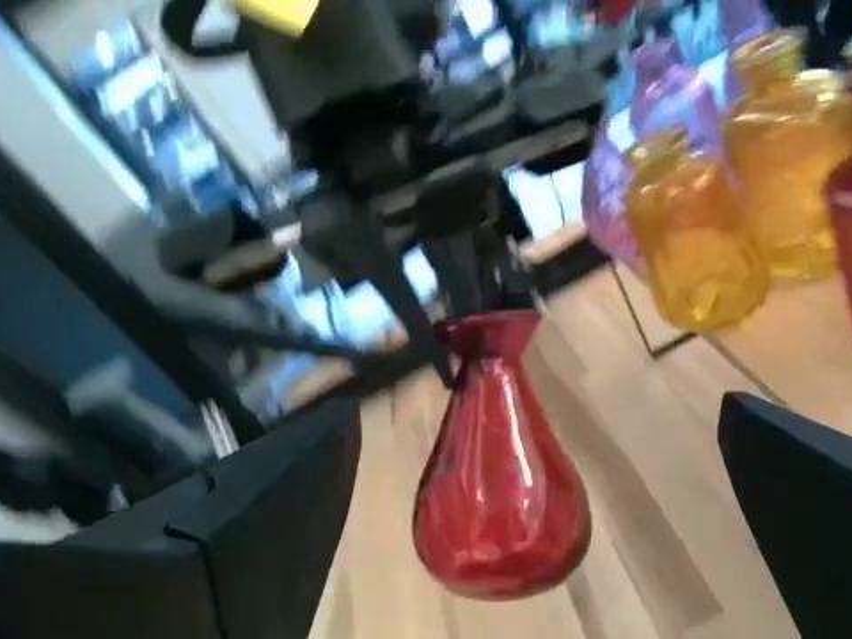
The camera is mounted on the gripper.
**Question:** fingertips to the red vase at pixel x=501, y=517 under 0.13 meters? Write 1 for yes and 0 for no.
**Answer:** 1

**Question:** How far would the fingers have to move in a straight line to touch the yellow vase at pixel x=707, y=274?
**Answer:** 0.229 meters

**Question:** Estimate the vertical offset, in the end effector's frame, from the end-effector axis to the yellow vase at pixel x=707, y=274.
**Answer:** down by 0.029 meters

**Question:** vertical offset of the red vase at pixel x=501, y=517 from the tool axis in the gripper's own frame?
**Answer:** down by 0.076 meters

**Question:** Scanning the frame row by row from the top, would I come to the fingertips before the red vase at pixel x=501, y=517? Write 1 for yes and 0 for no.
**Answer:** 1

